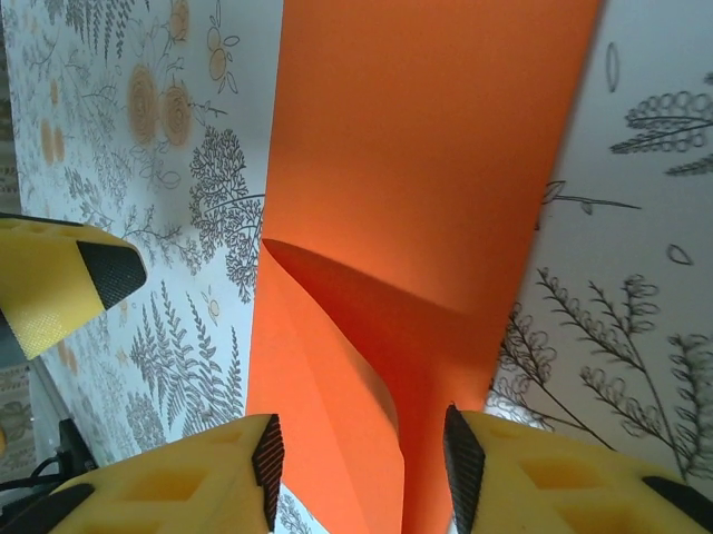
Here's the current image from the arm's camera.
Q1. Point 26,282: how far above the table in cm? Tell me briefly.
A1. It's 6.5 cm up.

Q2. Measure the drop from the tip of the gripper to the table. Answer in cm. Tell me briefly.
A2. The tips are 3.0 cm up.

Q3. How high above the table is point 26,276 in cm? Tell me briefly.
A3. It's 6.5 cm up.

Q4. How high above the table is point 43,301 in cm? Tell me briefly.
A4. Its height is 6.1 cm.

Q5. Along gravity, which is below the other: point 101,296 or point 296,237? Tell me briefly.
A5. Point 296,237 is lower.

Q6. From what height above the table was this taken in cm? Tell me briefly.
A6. The camera is at 9.3 cm.

